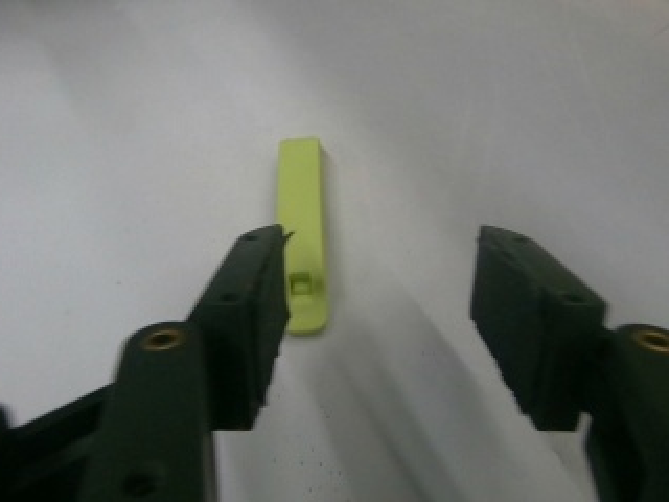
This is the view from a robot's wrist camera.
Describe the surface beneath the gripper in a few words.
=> a smooth, pale grey surface
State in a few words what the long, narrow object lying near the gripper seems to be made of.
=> plastic, by the look of it
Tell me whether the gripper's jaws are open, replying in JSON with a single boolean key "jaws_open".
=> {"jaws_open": true}
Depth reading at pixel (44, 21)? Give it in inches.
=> Approx. 8.5 in
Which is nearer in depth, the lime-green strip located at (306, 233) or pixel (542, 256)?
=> Pixel (542, 256)
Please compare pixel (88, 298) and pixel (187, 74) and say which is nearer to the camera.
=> Pixel (88, 298)
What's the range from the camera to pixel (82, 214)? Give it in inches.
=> Approx. 6.1 in
